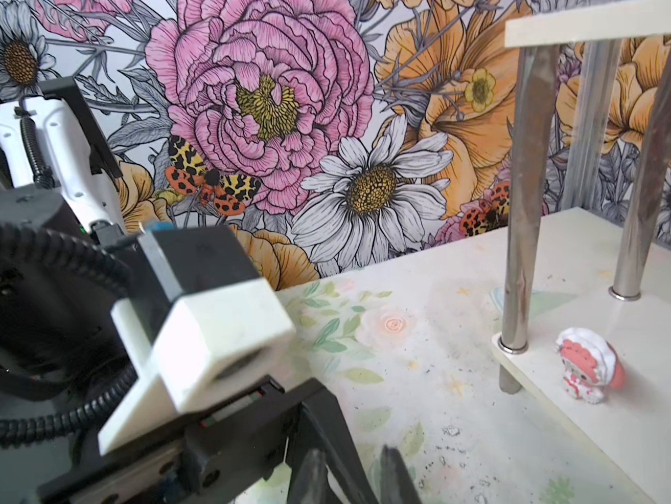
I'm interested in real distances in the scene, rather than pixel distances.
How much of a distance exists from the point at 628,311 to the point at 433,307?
24.8cm

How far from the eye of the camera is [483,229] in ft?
2.48

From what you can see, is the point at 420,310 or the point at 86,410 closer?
the point at 86,410

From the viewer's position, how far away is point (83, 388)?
168 mm

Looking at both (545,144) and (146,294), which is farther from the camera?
(545,144)

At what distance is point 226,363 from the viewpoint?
0.300 ft

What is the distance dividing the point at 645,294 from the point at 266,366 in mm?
472

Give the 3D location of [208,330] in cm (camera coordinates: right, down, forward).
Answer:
(-3.2, 1.9, 8.9)

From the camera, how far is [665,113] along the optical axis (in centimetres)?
30.1

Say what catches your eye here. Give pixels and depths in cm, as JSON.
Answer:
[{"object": "white-hooded toy", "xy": [586, 366], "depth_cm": 27.2}]

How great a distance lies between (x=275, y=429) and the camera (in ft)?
0.52

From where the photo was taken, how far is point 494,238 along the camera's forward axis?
0.67 meters

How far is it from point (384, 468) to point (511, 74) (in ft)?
2.36

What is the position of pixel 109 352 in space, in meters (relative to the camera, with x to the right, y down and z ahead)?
(-0.113, 0.047, 0.176)

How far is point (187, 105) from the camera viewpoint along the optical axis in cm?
57.2

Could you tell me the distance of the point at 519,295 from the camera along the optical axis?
1.077ft

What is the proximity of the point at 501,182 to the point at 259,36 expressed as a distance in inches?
20.57

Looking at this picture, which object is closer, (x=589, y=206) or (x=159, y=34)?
(x=159, y=34)
